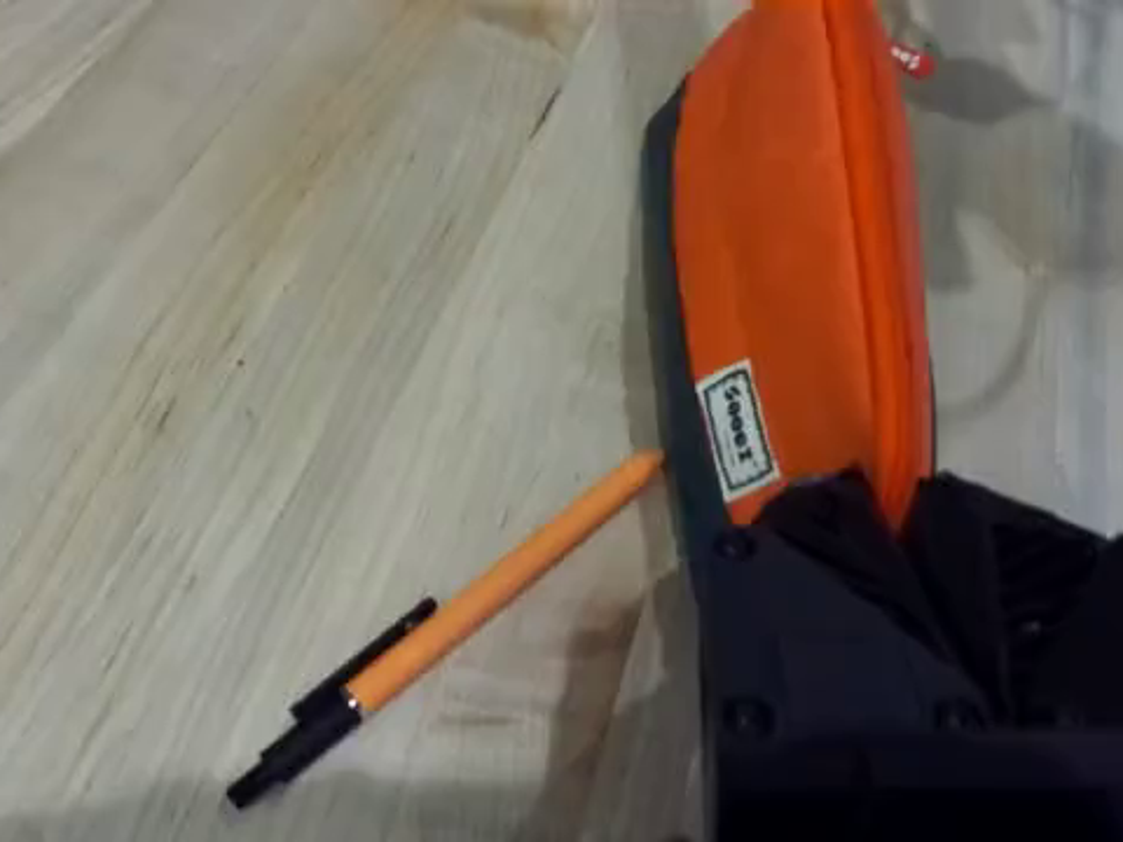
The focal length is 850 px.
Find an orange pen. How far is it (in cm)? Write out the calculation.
Pixel: (497, 588)
Endpoints: (227, 796), (654, 450)
Span in the image = sqrt((654 - 227)**2 + (796 - 450)**2) = 550 px
True span ~ 14.3 cm
Depth = focal length * true span / span in the image = 850 * 14.3 / 550 = 22.1 cm
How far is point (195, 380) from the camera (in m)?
0.246
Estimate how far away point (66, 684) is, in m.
0.205
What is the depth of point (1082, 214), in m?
0.394
